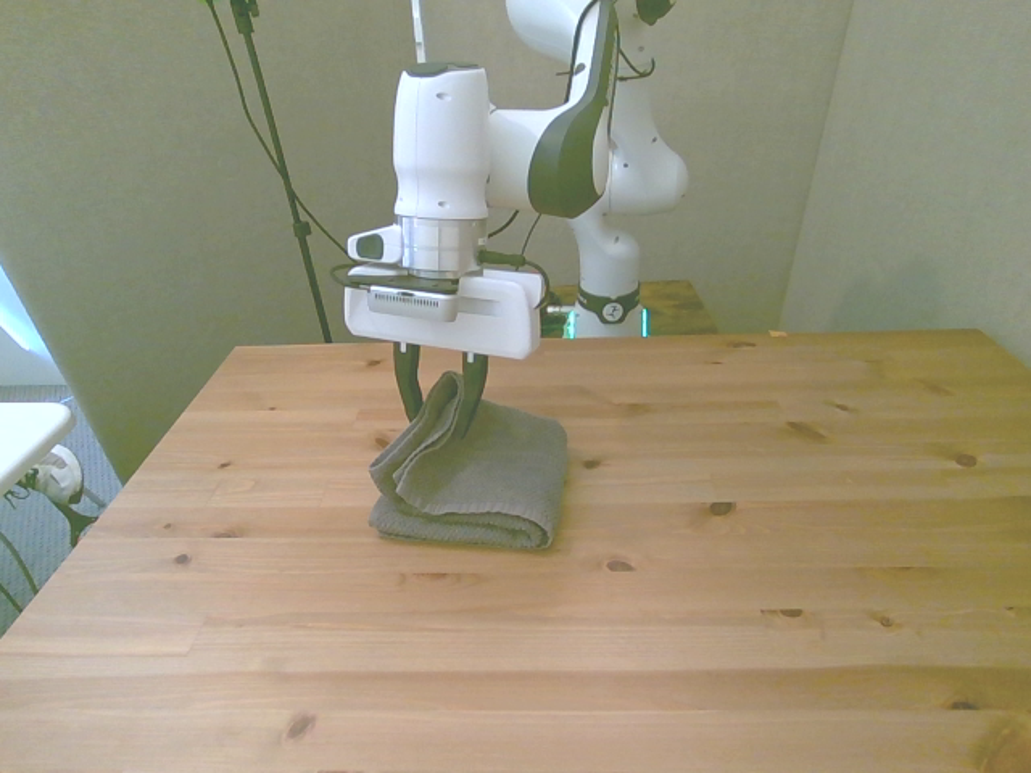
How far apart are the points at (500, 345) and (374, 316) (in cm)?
13.5
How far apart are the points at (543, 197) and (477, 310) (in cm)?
12.4
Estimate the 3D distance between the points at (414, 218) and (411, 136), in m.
0.07
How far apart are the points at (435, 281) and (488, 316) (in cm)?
5.9
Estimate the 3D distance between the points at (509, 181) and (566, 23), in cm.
19.6
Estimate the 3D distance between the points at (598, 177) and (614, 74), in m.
0.15
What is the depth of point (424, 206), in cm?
55.4
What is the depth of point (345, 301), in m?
0.64
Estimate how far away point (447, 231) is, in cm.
56.0
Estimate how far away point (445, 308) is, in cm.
60.6
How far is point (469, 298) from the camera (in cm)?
59.8
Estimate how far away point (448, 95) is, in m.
0.52
